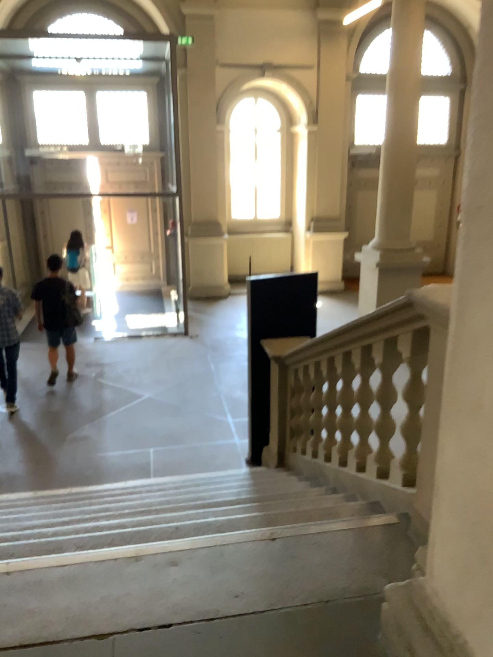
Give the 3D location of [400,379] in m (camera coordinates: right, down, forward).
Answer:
(0.74, 0.28, 2.61)

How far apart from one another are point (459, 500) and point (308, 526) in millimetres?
1052

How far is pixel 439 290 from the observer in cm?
194

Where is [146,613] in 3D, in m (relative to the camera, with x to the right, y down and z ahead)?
(-0.34, 1.00, 1.87)

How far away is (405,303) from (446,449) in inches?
37.6

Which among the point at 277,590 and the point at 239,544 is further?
the point at 239,544

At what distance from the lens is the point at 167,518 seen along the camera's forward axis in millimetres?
2811

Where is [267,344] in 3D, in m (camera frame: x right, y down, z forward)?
(0.18, 0.19, 4.63)

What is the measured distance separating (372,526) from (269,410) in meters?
2.56

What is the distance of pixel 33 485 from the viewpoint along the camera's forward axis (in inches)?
171

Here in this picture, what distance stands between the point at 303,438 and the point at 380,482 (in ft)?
4.83

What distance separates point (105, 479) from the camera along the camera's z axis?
14.7ft

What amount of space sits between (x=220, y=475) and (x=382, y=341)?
184 cm

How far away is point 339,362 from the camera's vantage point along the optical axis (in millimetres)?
3340

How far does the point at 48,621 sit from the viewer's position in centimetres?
184

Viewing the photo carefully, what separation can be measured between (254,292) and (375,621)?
3384 mm

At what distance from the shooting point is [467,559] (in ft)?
4.53

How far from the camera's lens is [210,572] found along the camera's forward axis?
206 cm

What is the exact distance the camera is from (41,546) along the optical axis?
2416 millimetres
